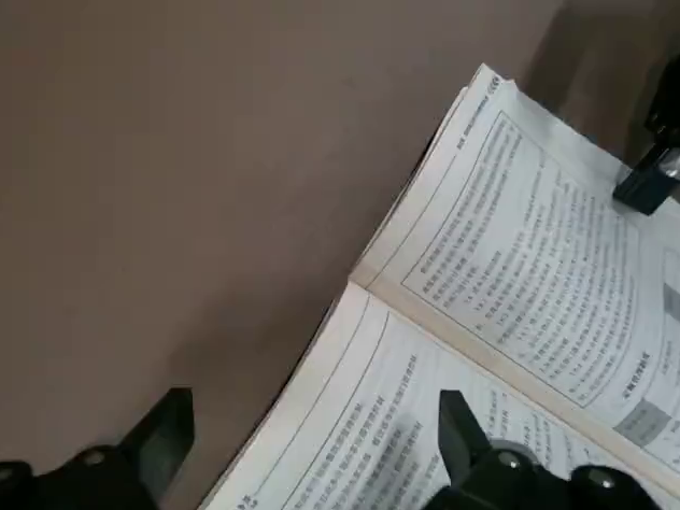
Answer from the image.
Prompt: Find out if pixel x=609, y=423 is farther than 30 cm from the camera
(yes/no)
Response: No

Prompt: Estimate how far from the lens pixel x=208, y=333 is.
Response: 20.0 cm

Prompt: what depth is pixel x=149, y=73 at
Response: 22.0 cm

